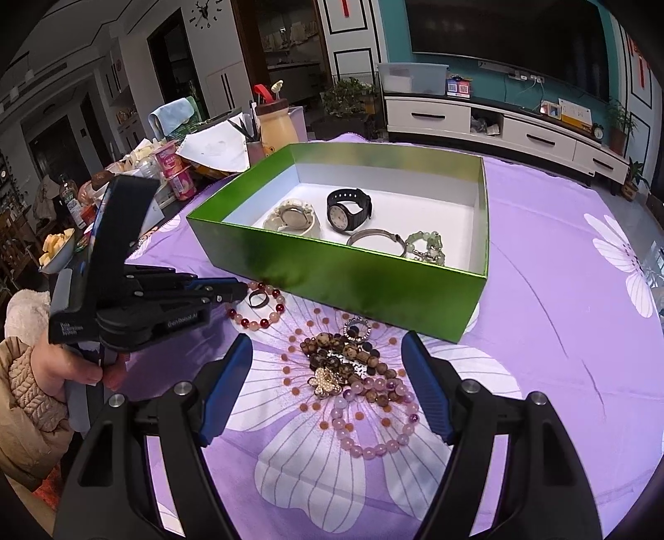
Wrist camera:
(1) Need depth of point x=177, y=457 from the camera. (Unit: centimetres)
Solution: 4.3cm
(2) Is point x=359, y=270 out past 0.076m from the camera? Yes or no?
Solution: yes
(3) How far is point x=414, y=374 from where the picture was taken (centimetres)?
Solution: 9.6cm
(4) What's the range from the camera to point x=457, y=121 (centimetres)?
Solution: 134.8cm
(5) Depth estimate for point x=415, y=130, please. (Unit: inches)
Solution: 60.7in
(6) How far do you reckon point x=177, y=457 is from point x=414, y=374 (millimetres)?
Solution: 92mm
